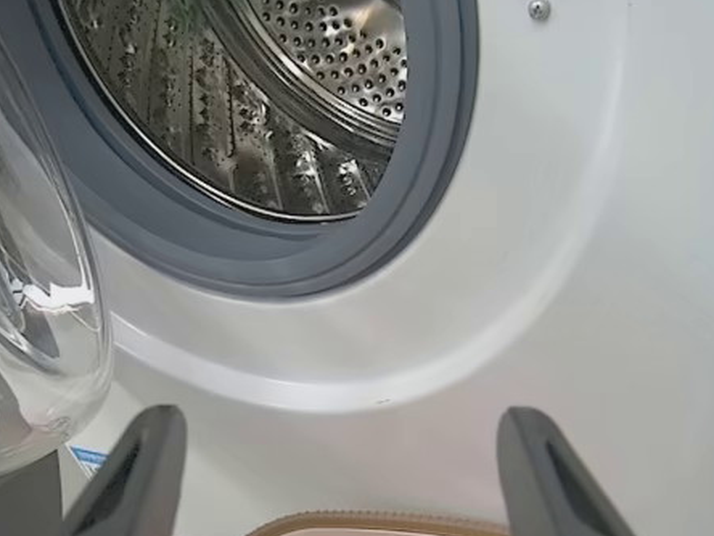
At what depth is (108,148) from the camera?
0.54 meters

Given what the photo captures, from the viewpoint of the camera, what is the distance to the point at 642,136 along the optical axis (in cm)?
32.1

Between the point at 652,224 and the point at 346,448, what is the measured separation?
26.3cm

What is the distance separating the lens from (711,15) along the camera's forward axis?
0.28 meters

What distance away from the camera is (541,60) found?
0.34 meters

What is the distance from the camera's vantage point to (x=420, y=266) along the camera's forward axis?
0.43 metres

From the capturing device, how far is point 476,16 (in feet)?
1.13

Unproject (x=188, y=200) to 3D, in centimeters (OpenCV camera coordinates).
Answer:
(-11.7, -4.7, 54.4)

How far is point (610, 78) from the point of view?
32.6 cm

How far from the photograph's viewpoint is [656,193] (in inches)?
13.04

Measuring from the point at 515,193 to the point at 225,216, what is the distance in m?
0.22

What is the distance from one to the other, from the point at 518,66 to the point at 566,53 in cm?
2.2

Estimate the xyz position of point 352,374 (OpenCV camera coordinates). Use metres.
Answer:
(-0.002, 0.068, 0.499)

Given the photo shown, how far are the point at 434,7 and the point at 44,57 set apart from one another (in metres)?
0.29

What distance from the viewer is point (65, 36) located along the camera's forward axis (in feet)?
1.74

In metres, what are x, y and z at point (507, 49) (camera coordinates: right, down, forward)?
(0.064, -0.093, 0.344)

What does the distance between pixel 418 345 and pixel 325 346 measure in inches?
2.71

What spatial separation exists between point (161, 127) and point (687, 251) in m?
0.38
